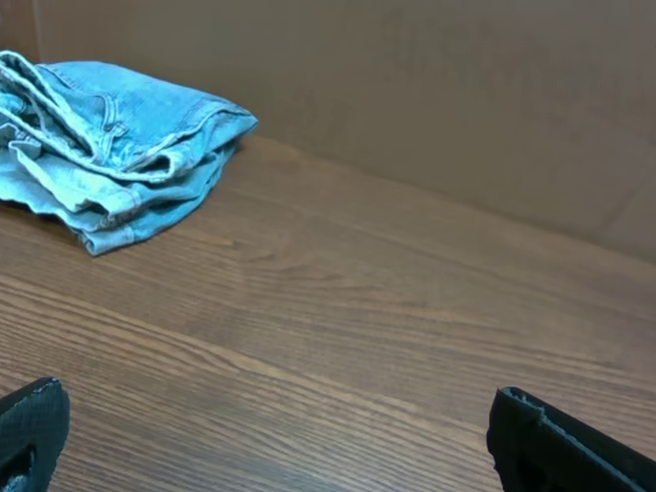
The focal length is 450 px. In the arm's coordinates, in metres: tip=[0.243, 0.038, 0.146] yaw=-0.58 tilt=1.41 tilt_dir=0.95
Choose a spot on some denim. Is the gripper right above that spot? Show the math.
Denim: at (59, 144)
Spot straight below the gripper: below the picture
Gap right in the picture ≈ -0.165 m
Gap up in the picture ≈ 0.299 m
Picture right, in the arm's axes = (cos(yaw), sin(yaw)) = (cos(-0.58), sin(-0.58)) = (0.836, -0.548)
Picture up, in the arm's axes = (-sin(yaw), cos(yaw)) = (0.548, 0.836)
Move = gap right × picture right + gap up × picture up = -0.165 × (0.836, -0.548) + 0.299 × (0.548, 0.836) = (0.026, 0.340) m
Goal = tip + move = (0.243, 0.038) + (0.026, 0.340) = (0.269, 0.378) m
Length of the move = √(0.026² + 0.340²) = 0.341 m
Lined up (within 0.02 m)? 0.341 ≥ 0.02, so no
